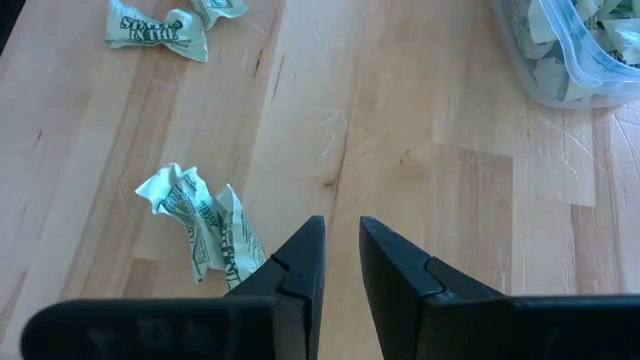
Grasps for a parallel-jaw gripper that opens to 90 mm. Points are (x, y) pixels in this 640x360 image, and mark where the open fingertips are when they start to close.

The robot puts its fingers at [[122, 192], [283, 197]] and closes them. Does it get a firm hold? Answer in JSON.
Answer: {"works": true}

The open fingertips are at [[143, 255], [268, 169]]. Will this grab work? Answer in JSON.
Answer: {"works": true}

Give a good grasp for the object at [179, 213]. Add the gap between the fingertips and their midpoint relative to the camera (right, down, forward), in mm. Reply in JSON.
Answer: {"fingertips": [[135, 181], [287, 264]], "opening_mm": 80, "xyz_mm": [-49, 19, 148]}

